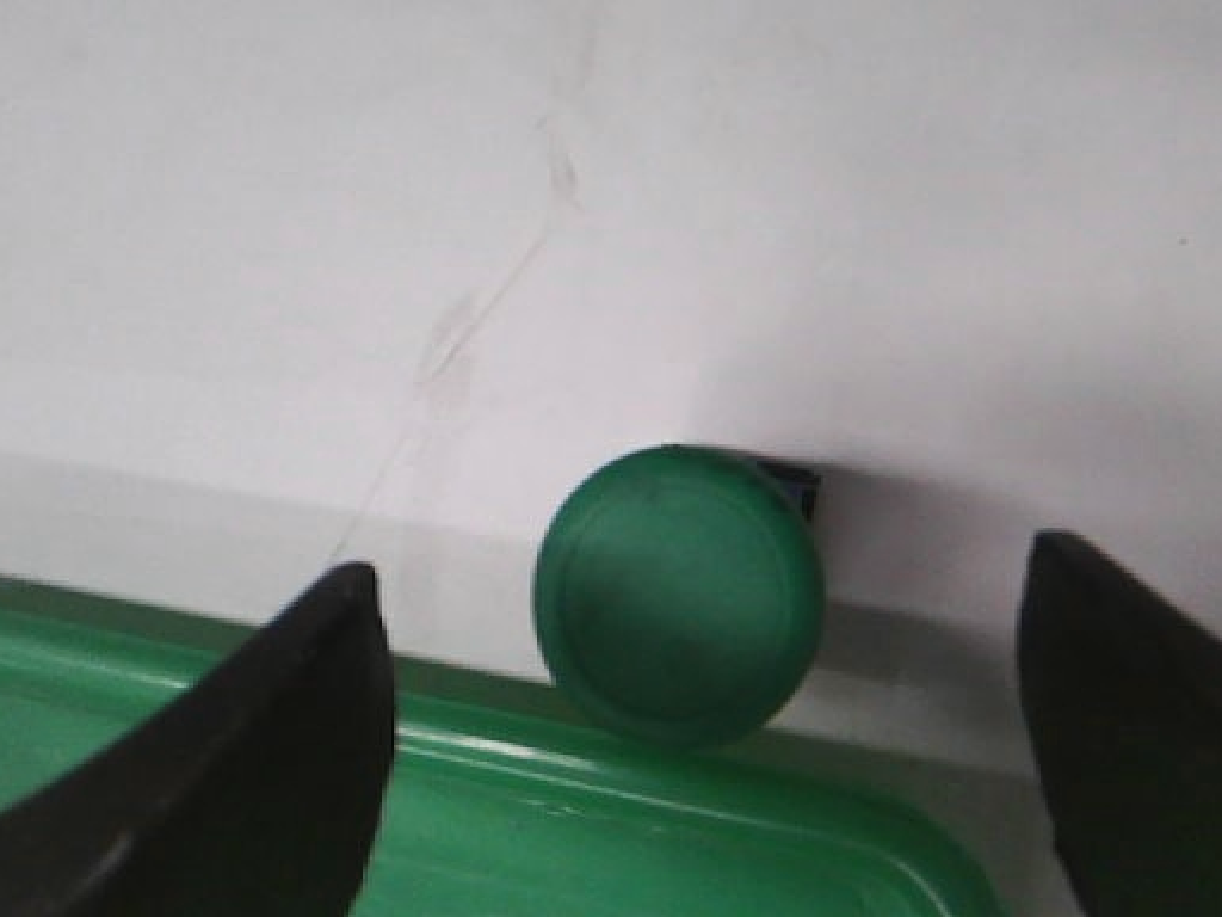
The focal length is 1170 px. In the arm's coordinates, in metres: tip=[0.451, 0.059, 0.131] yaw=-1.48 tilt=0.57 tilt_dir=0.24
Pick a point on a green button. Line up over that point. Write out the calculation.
Green button: pixel (676, 571)
Going straight down, the gripper lands at: (750, 620)
Error right in the image ≈ -0.010 m
Error up in the image ≈ 0.006 m
Image right, in the arm's axes = (cos(yaw), sin(yaw)) = (cos(-1.48), sin(-1.48)) = (0.091, -0.996)
Image up, in the arm's axes = (-sin(yaw), cos(yaw)) = (0.996, 0.091)
Move = error right * image right + error up * image up = -0.010 * (0.091, -0.996) + 0.006 * (0.996, 0.091) = (0.005, 0.011) m
Target = tip + move = (0.451, 0.059) + (0.005, 0.011) = (0.456, 0.070) m
Distance to move = sqrt(0.005^2 + 0.011^2) = 0.012 m
Lined up already (within 0.02 m)? 0.012 < 0.02, so yes
